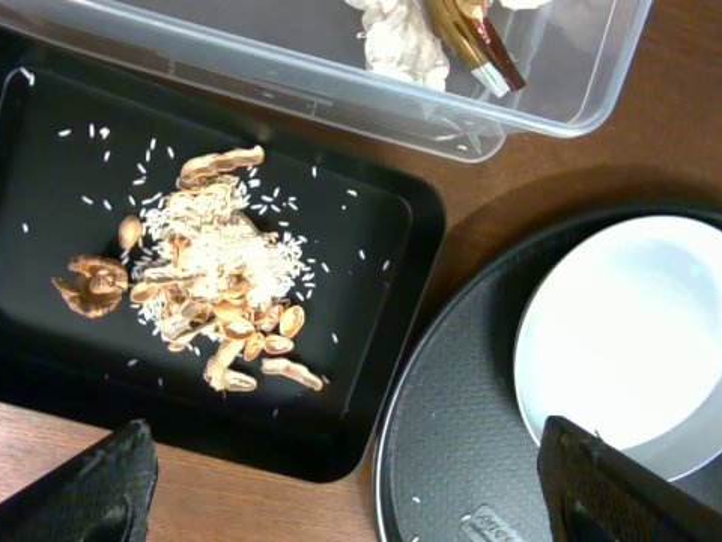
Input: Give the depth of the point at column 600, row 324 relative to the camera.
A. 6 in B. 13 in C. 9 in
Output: B
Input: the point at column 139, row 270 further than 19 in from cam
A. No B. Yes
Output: A
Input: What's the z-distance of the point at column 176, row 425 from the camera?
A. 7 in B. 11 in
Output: B
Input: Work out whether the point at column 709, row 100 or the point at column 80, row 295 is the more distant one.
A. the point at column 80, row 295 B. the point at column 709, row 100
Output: B
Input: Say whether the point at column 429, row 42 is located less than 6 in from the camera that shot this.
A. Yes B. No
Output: B
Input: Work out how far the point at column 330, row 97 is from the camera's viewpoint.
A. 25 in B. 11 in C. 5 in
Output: B
